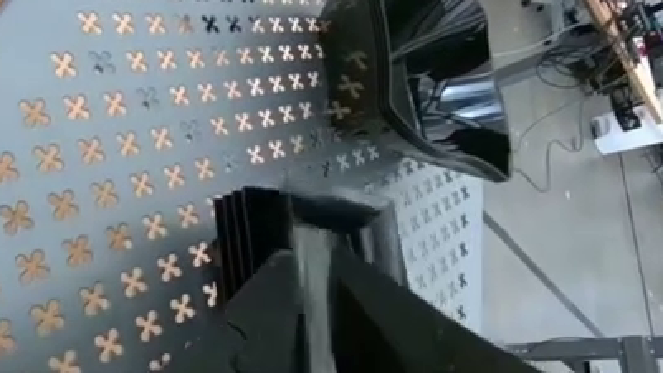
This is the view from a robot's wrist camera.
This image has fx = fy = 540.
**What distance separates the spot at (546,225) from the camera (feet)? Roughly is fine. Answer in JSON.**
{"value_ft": 11}

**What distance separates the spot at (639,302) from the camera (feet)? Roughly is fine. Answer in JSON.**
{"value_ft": 14}

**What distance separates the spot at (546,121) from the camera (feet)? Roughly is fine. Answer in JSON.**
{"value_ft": 12}

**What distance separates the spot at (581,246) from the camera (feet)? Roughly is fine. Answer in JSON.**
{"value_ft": 12}

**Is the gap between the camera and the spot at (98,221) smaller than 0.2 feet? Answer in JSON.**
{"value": false}

